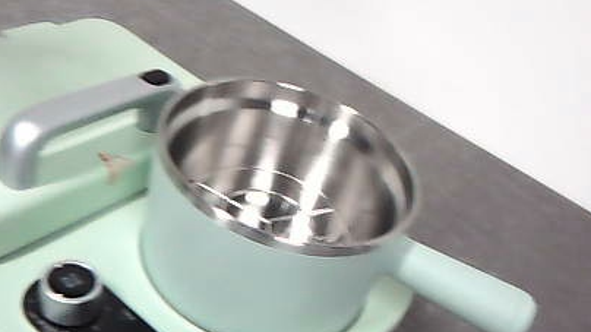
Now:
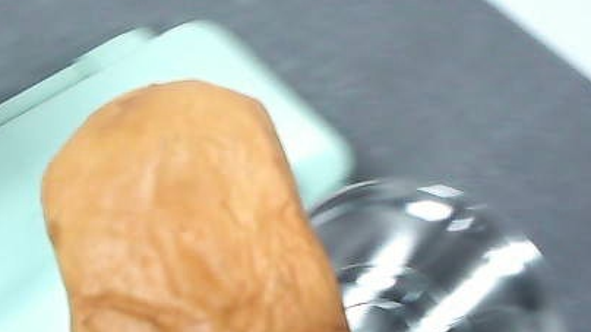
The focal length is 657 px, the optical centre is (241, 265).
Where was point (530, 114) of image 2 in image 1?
[398, 140]
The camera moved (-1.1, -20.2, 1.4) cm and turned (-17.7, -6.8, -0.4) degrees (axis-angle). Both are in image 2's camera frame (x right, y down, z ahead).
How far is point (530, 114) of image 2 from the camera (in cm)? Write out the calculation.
In image 1: (398, 140)
Lens distortion: small
With the camera's turn undone = (398, 140) rotated by (17.7, 6.8, 0.4) degrees = (510, -100)
Shift in y = -100 - 114 = -214 px
Pixels from centre = -100 - 265 = -365 px
Depth = (focal length * move down - pixels from centre * move ahead) / shift = (657 * (-20.2) - (-365) * 1.4) / (-214) = (-13271.4 - (-511)) / (-214) = -12760.4 / (-214) = 59.6 cm
